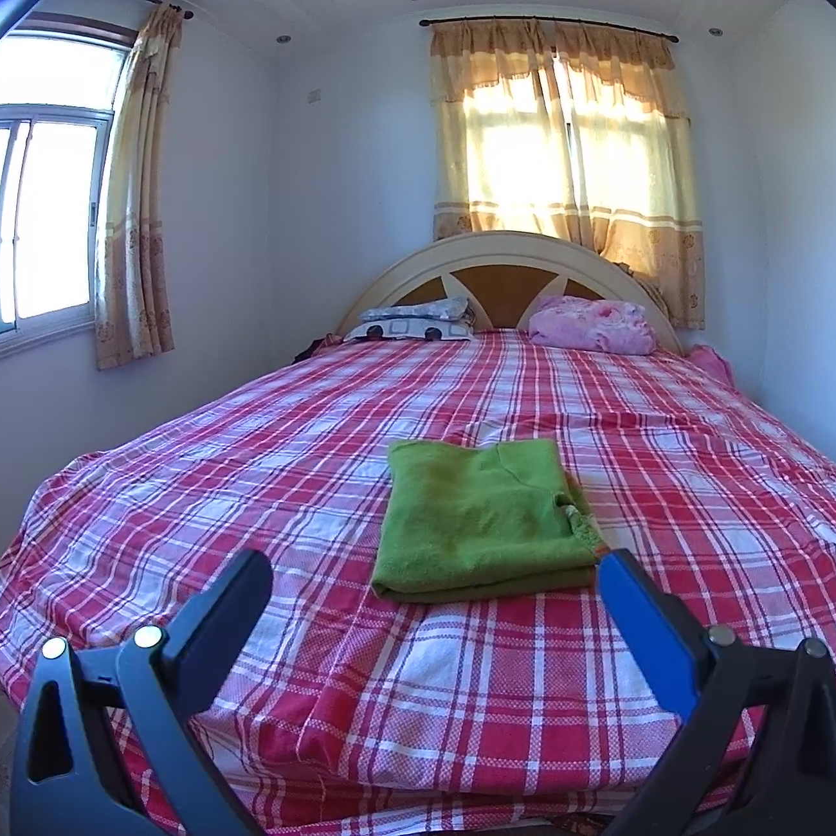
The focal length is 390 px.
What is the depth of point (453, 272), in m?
1.942
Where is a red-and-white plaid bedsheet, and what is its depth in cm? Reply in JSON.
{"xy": [669, 450], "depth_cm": 59.1}
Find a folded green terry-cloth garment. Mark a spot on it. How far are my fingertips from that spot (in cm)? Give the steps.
Where the fingertips would meet: at (432, 541), depth ~ 13.1 cm
Folded green terry-cloth garment: at (482, 517), depth ~ 37.1 cm
Ahead = object depth - fingertip depth = 37.1 - 13.1 = 24.0 cm
Right of the fingertips ~ 4.8 cm
Down from the fingertips ~ 4.1 cm
Straight-line distance = sqrt(ahead**2 + right**2 + down**2) = sqrt(24.0**2 + 4.8**2 + 4.1**2) = 24.8 cm
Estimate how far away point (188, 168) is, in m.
1.313
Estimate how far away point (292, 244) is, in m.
2.118
